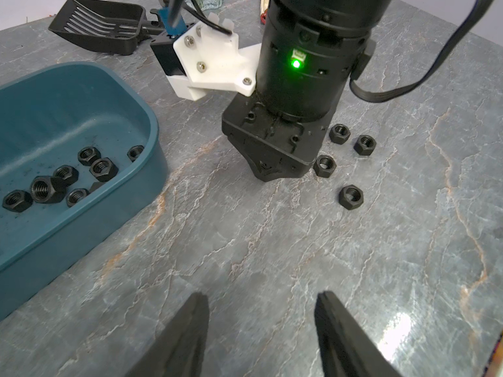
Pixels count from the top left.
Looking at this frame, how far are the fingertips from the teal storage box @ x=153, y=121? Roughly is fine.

That's about 0.16 m.

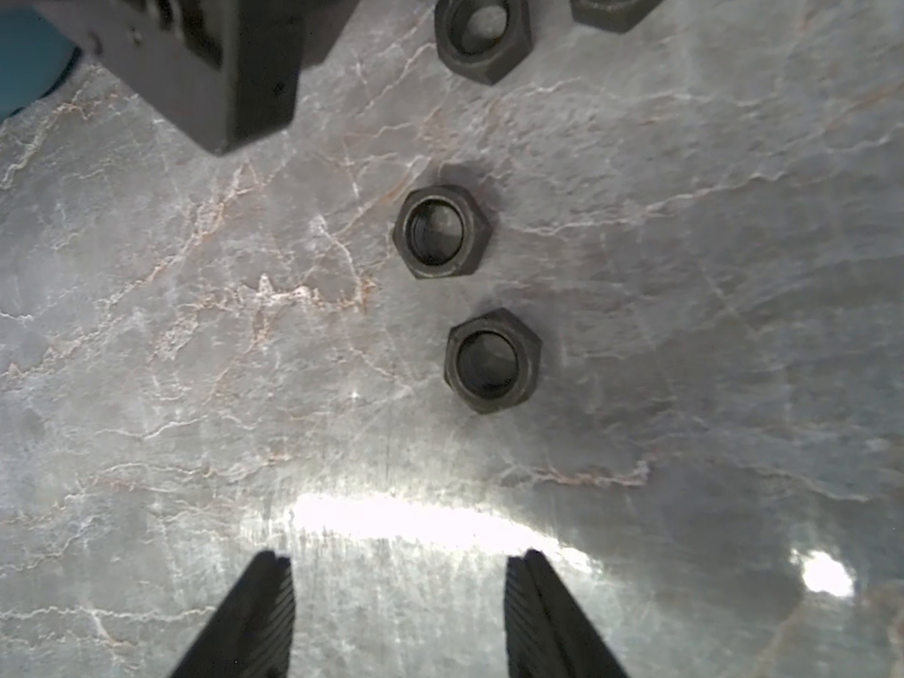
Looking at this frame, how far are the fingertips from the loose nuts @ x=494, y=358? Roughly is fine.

That's about 0.05 m.

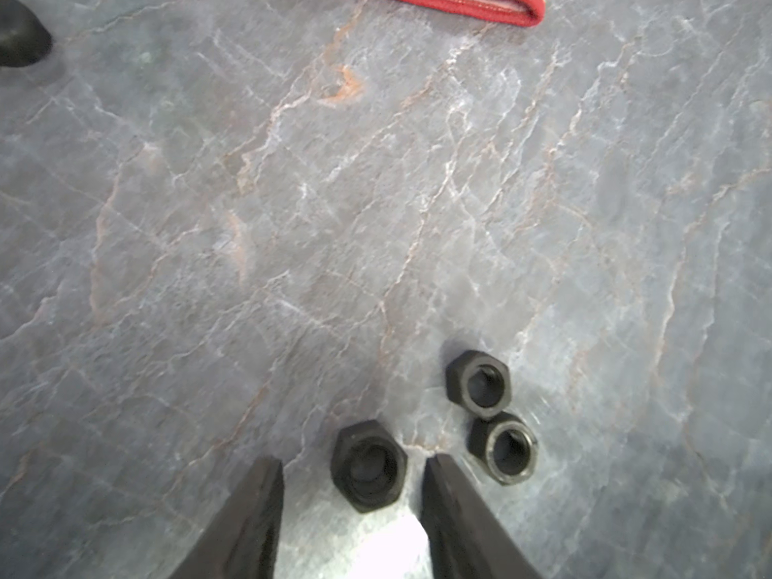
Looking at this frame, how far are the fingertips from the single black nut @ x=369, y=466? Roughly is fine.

That's about 0.03 m.

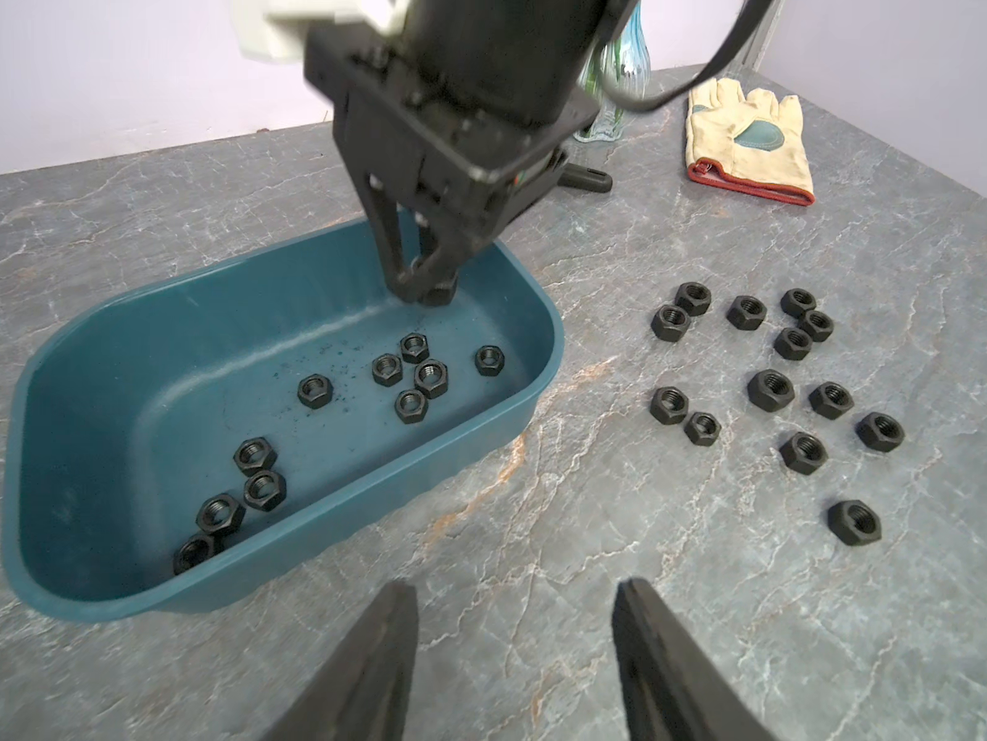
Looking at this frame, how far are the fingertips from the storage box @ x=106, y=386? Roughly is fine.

That's about 0.26 m.

